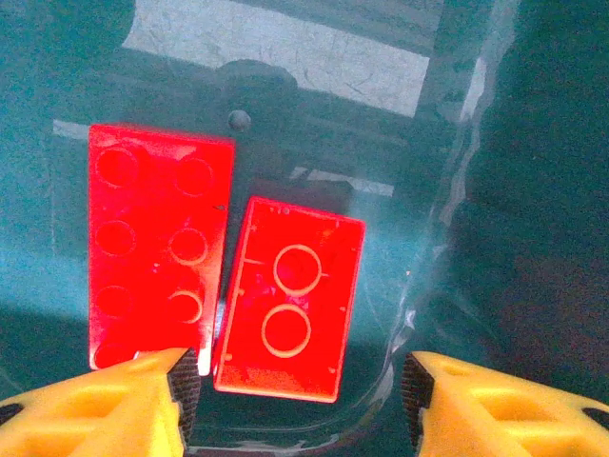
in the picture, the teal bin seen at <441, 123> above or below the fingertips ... above
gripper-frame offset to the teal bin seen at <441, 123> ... right by 4.1 cm, then up by 5.3 cm, then forward by 4.3 cm
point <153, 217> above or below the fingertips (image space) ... above
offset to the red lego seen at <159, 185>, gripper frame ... left by 3.2 cm, then up by 4.4 cm, then forward by 1.0 cm
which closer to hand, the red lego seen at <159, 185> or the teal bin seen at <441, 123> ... the red lego
